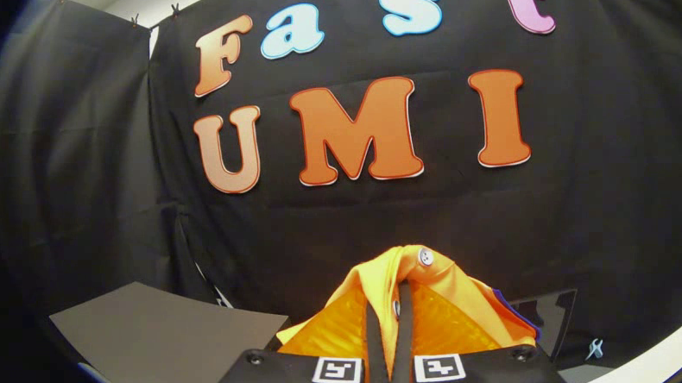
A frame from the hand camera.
Determine whether the surface at (264, 261) is positioned at a distance of less than 0.6 metres from the camera.
Options: Yes | No
No
How far off is the surface at (249, 201) from whoever took this picture?
Options: 1.01 metres | 2.03 metres | 1.43 metres
1.01 metres
How much is the distance from the surface at (249, 201) to the surface at (160, 268)?
Options: 1.02 metres | 1.81 metres | 0.57 metres | 3.24 metres
0.57 metres
From where the camera stands, is the surface at (514, 113) or the surface at (175, 83) closer?
Options: the surface at (514, 113) | the surface at (175, 83)
the surface at (514, 113)
